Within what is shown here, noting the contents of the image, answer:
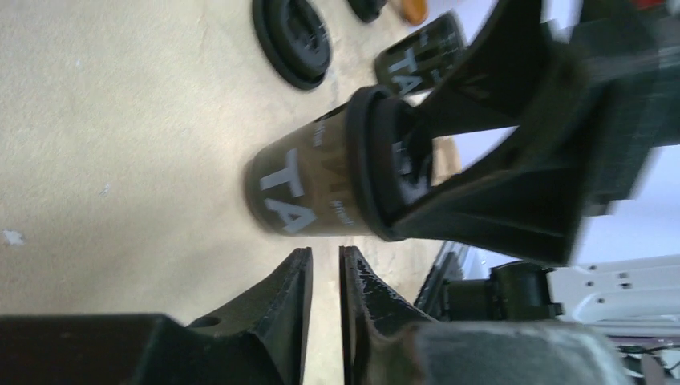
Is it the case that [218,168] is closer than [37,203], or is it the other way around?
[37,203]

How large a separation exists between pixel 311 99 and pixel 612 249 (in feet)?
2.09

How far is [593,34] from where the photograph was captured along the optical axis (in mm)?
86

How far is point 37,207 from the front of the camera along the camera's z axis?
0.443 ft

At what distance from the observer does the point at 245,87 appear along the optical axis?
0.24 meters

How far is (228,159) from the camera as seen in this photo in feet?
0.72

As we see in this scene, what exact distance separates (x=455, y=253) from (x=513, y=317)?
178 millimetres

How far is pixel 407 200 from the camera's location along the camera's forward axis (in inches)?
6.83

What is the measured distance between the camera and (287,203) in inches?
7.82

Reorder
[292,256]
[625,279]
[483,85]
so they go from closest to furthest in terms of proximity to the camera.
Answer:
[292,256]
[483,85]
[625,279]

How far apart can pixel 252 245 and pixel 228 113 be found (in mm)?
89

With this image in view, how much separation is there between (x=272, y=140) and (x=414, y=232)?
0.14 metres

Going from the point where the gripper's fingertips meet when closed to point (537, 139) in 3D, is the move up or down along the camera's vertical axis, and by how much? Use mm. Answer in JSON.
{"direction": "up", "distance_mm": 43}

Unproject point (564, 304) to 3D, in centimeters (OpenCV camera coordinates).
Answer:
(23.9, 11.8, 37.2)

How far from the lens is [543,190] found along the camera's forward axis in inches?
5.35

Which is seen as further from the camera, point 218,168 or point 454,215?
point 218,168

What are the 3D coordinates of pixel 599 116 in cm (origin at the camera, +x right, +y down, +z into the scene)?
(6.9, -2.2, 9.3)

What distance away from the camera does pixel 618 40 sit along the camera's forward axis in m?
0.08

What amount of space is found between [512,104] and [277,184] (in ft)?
0.47

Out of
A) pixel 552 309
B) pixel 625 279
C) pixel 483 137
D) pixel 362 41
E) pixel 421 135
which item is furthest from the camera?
pixel 483 137

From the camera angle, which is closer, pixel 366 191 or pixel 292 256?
pixel 292 256

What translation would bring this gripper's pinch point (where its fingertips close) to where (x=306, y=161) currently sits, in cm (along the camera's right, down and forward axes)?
(-1.3, -4.3, 3.5)

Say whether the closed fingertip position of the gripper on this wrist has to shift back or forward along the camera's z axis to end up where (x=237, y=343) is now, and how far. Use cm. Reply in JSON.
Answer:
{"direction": "back", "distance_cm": 9.0}

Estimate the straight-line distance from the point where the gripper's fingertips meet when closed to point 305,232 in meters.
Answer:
0.07

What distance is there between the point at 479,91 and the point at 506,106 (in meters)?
0.02

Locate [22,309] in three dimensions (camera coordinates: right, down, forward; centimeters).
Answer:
(-11.9, 4.2, 12.6)

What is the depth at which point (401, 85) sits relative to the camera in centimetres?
42.9
